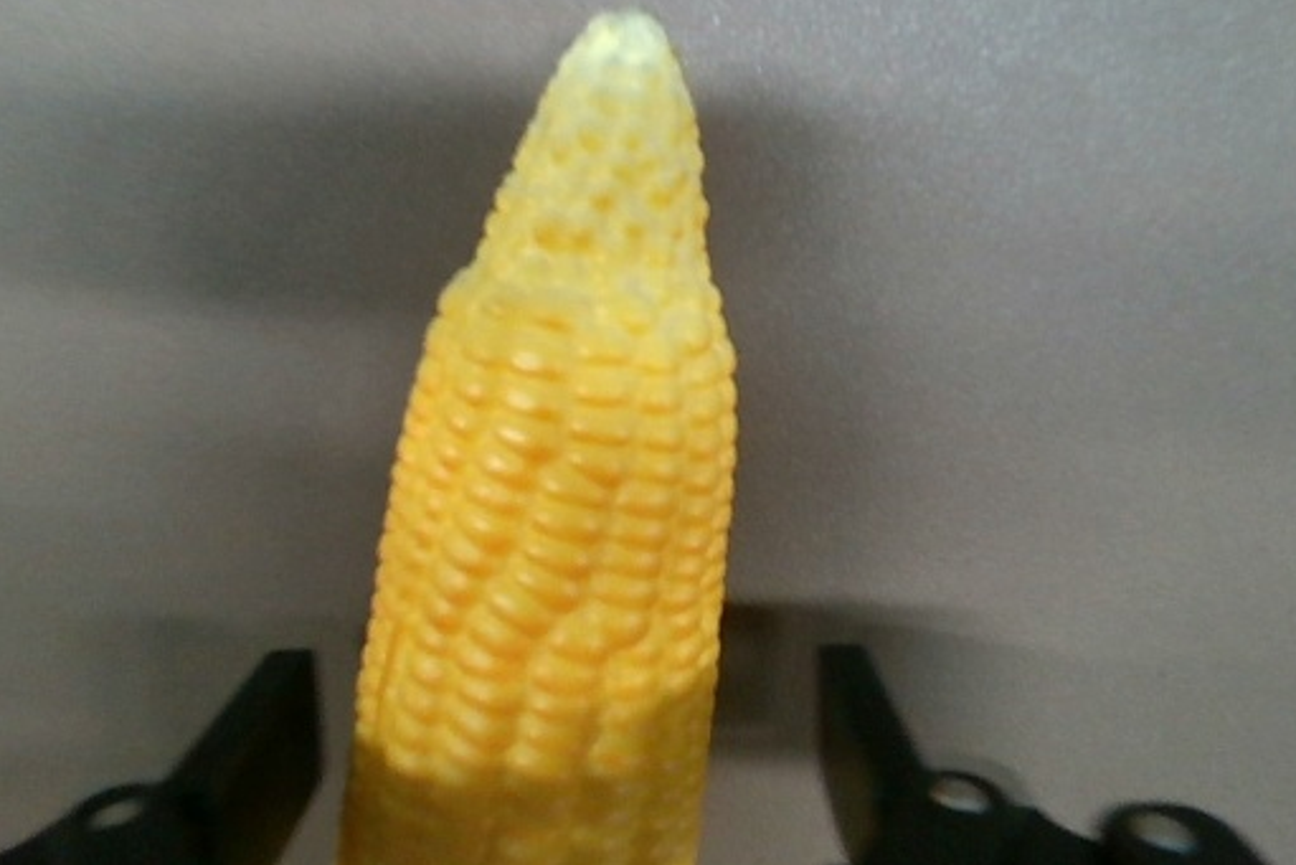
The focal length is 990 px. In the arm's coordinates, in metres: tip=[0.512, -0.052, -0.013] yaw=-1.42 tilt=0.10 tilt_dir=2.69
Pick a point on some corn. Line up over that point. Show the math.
Corn: pixel (579, 437)
Spot straight below the gripper: (570, 670)
Gap right in the picture ≈ 0.009 m
Gap up in the picture ≈ 0.057 m
Picture right, in the arm's axes = (cos(yaw), sin(yaw)) = (cos(-1.42), sin(-1.42)) = (0.150, -0.989)
Picture up, in the arm's axes = (-sin(yaw), cos(yaw)) = (0.989, 0.150)
Move = gap right · picture right + gap up · picture up = 0.009 · (0.150, -0.989) + 0.057 · (0.989, 0.150) = (0.058, 0.000) m
Target = tip + move = (0.512, -0.052) + (0.058, 0.000) = (0.570, -0.052) m
Distance to move = √(0.058² + 0.000²) = 0.058 m
Lined up before moving (within 0.02 m)? 0.058 ≥ 0.02, so no
